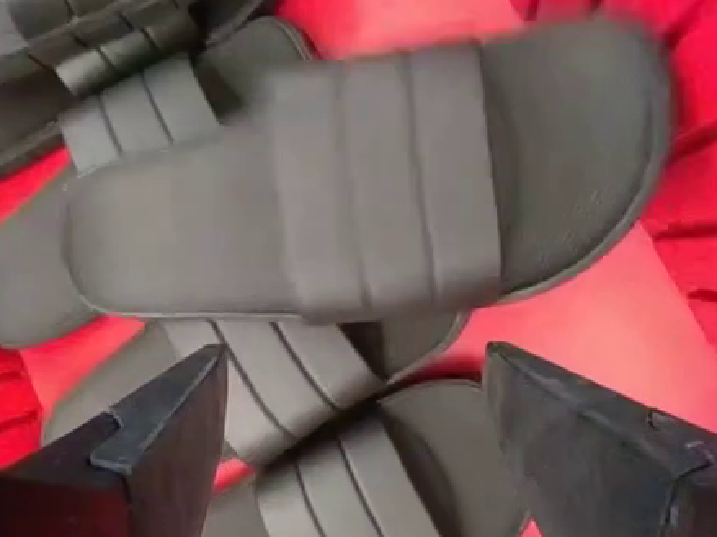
Question: At what distance from the camera does the slide at column 350, row 181 appear? Round it.
Answer: 18 cm

Question: Determine the distance from the slide at column 350, row 181 to the point at column 270, row 164. Round it.
Answer: 3 cm

Question: Is the point at column 353, row 46 nearer than 70 cm to the camera or not? Reply YES or NO.
Answer: YES

Question: Please report the distance between the lens and the point at column 270, row 164. Round it.
Answer: 19 cm

